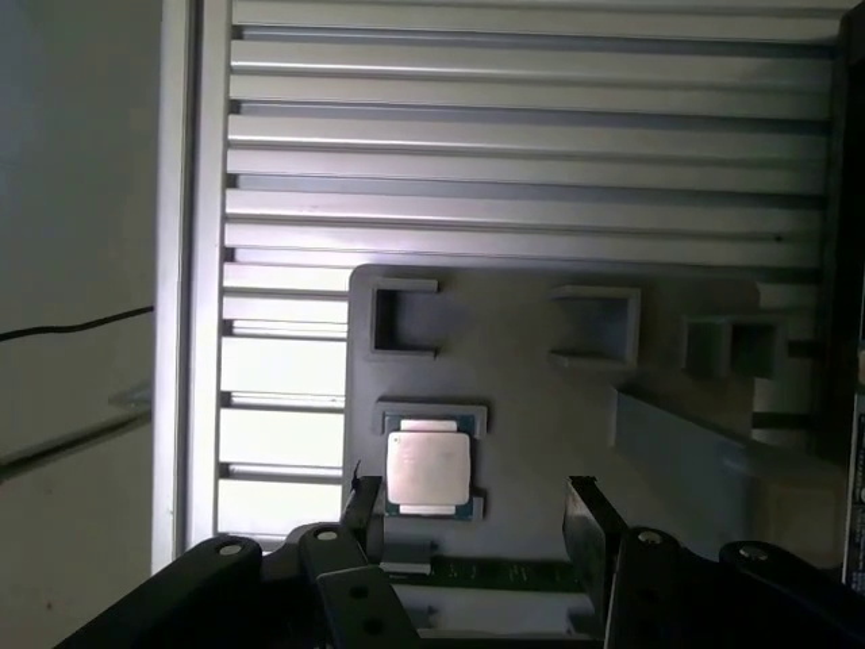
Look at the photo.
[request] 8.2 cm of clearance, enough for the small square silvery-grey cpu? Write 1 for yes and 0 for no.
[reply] 1
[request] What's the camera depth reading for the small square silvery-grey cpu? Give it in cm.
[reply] 26.9 cm
